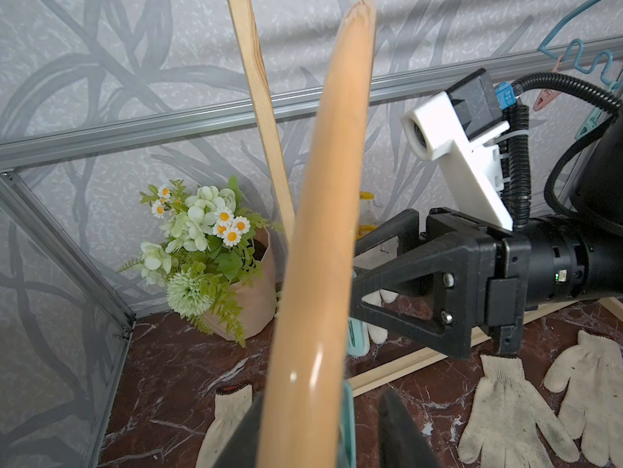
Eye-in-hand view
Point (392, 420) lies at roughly 8 centimeters from the camera.
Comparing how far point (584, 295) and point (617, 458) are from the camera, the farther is point (617, 458).
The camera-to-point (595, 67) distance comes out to 59 centimeters.
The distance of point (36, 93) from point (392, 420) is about 61 centimeters.
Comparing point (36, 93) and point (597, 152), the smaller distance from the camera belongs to point (597, 152).
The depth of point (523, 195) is 16 centimeters.
